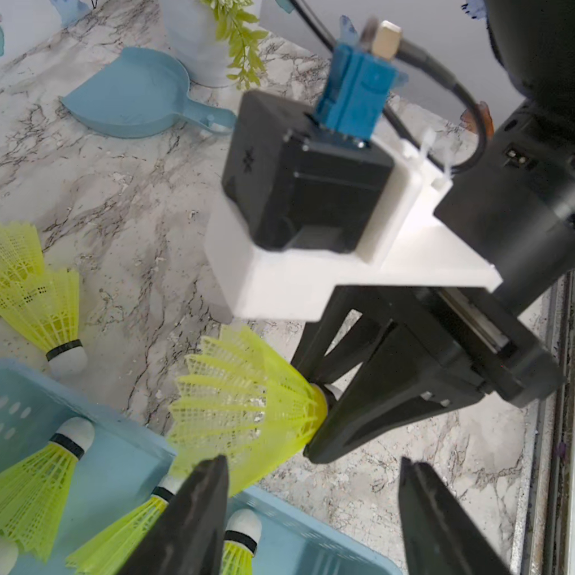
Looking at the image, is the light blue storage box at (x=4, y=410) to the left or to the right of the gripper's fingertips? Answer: left
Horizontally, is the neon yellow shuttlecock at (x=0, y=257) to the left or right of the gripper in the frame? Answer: left
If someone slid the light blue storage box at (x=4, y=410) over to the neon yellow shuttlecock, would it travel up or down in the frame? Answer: up
